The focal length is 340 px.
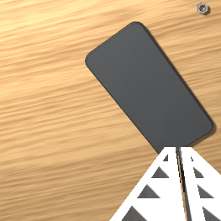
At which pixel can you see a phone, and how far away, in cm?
(149, 88), 35.9 cm

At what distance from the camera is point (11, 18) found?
348mm

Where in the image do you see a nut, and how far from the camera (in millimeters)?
(204, 10), 323 millimeters

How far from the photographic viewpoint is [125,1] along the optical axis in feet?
1.085

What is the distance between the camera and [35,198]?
442mm

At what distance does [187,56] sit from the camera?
0.349m
